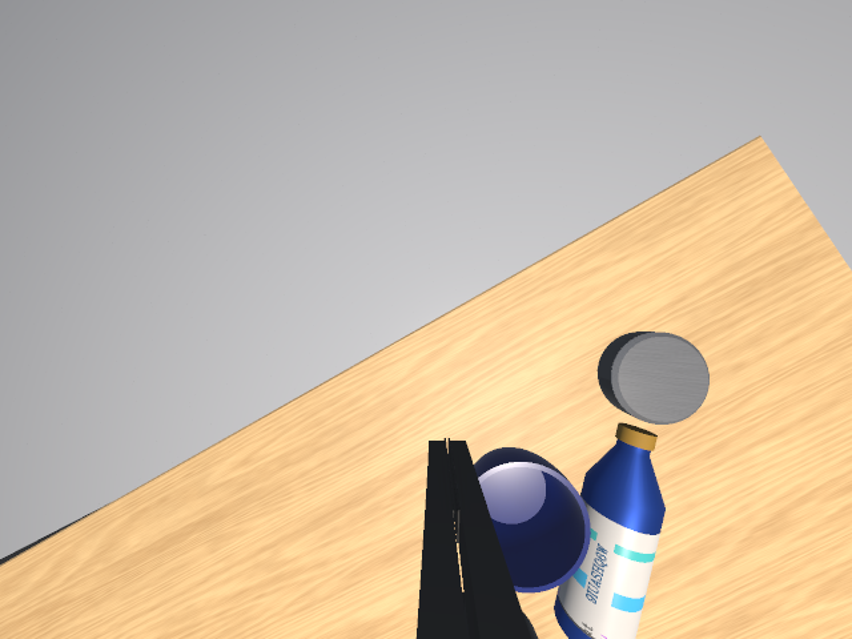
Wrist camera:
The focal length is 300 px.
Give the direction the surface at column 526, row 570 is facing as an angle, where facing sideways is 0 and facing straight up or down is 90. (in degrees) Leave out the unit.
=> 5
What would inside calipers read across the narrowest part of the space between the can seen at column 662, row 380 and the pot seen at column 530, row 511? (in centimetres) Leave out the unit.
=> 8
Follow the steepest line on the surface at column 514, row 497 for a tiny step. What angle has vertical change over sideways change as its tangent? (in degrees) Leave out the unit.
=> 0
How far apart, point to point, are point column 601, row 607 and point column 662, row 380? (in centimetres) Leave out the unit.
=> 20
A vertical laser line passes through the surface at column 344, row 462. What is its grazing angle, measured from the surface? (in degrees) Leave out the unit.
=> 90
